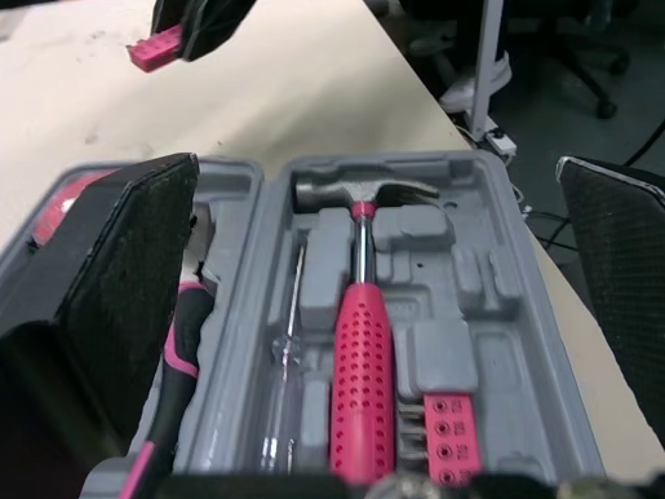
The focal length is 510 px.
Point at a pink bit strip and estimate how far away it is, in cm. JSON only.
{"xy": [444, 424], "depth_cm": 16.3}
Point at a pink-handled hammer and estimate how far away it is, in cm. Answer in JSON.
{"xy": [364, 353], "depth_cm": 18.3}
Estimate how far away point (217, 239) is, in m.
0.24
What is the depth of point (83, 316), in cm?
5.8
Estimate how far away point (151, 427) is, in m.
0.17
